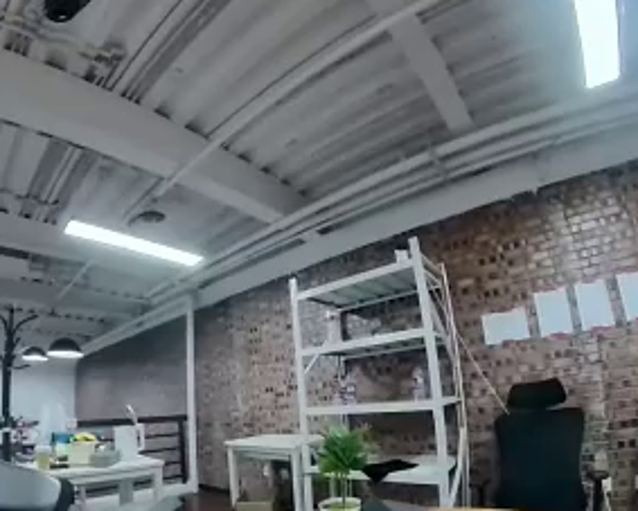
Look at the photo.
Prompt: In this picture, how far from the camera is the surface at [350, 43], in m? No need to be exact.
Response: 1.6

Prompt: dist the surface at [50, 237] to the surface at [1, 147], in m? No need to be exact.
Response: 1.2

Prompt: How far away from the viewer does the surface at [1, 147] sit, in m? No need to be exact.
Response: 2.0

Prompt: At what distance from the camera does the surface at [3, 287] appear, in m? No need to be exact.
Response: 3.5

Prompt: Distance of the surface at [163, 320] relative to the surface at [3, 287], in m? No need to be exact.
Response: 2.4

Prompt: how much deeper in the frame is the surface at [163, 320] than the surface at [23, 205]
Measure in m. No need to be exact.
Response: 2.0

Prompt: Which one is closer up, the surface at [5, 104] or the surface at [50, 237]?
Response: surface at [5, 104]

